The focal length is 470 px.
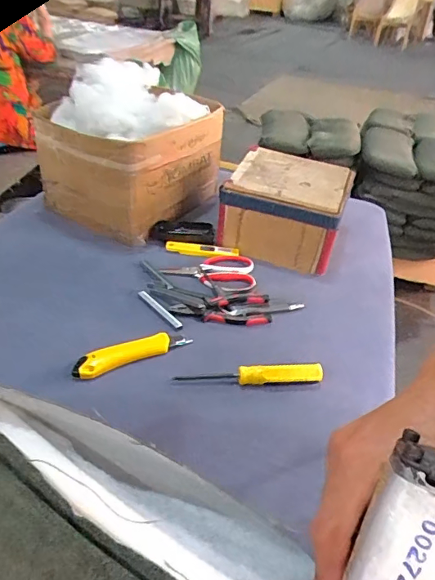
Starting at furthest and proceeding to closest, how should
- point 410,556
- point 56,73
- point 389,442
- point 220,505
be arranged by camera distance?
point 56,73 → point 220,505 → point 389,442 → point 410,556

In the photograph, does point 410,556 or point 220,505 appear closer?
point 410,556

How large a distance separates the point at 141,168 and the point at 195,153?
0.154 metres

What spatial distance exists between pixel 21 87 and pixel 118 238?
5.422 ft

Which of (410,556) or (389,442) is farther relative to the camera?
(389,442)

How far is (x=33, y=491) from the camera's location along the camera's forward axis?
283 millimetres

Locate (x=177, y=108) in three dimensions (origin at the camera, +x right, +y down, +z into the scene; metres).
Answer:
(-0.072, -0.329, 0.852)

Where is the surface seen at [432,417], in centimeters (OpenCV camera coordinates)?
(12.0, 7.1, 26.2)

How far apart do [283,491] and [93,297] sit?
0.422m

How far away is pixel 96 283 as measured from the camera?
2.537 ft

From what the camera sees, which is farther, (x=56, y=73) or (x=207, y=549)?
(x=56, y=73)

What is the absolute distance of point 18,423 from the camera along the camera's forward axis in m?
0.313

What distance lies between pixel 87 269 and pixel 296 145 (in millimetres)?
1663

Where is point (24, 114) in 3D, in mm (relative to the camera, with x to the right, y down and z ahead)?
(-837, -762, 2052)

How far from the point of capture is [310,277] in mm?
847

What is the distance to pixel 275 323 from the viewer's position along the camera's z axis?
0.740 meters

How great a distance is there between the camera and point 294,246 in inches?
32.74

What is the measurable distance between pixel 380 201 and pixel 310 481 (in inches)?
65.11

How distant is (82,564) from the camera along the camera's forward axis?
10.06 inches

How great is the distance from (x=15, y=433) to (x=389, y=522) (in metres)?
0.229

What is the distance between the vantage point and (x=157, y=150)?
2.693 feet

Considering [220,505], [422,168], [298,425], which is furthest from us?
[422,168]

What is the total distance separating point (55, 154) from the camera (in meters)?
0.903
